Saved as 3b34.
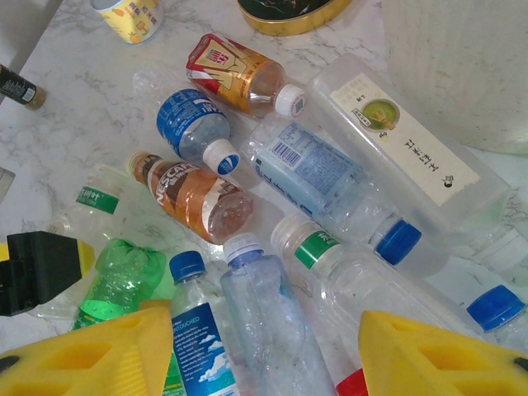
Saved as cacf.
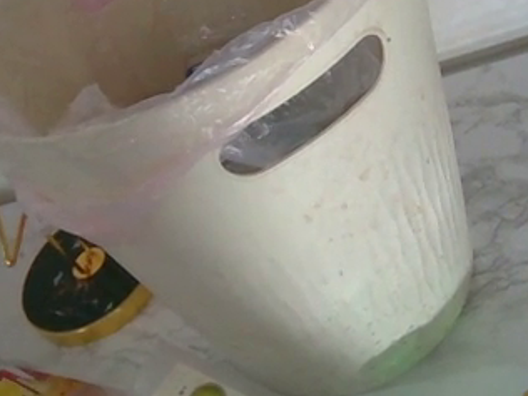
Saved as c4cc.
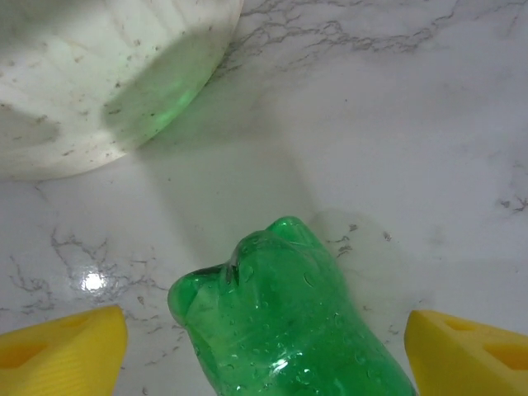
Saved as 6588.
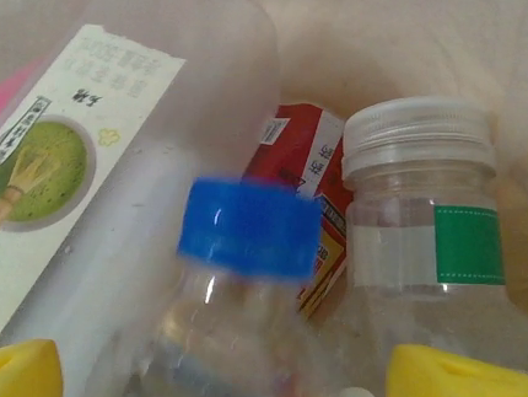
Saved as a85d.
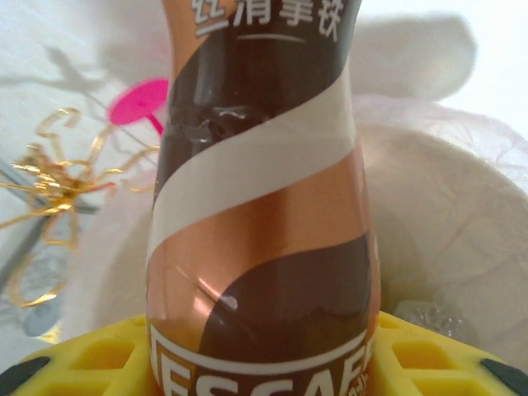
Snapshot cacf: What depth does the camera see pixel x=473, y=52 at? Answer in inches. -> 25.5 inches.
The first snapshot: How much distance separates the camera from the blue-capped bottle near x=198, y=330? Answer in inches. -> 9.8 inches.
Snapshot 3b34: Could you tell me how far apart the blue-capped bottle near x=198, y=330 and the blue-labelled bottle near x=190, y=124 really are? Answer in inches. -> 7.2 inches.
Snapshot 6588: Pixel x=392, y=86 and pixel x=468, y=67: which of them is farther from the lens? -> Pixel x=392, y=86.
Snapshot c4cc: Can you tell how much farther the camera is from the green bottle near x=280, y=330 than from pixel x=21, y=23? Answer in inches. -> 0.9 inches.
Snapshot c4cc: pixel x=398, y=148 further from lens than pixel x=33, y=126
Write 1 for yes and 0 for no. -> 1
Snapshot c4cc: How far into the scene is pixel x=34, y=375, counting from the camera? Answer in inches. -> 2.3 inches.
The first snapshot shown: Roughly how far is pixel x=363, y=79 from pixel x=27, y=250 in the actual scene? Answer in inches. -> 12.0 inches.
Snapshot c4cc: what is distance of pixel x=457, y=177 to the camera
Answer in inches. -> 5.7 inches.
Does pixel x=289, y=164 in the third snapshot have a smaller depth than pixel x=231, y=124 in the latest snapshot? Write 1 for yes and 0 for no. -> 0
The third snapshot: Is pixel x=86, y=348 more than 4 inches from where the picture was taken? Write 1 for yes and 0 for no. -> 0
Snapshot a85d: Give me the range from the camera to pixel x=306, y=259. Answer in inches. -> 2.2 inches.
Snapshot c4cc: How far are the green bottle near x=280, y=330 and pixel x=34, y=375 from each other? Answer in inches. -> 2.3 inches.
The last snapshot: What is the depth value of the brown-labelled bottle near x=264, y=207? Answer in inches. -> 2.2 inches.
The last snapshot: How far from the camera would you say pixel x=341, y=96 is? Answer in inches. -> 2.6 inches.
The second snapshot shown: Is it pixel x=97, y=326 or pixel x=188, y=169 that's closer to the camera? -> Pixel x=188, y=169.
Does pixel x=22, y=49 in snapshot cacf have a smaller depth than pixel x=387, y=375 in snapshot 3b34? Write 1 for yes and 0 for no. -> 0
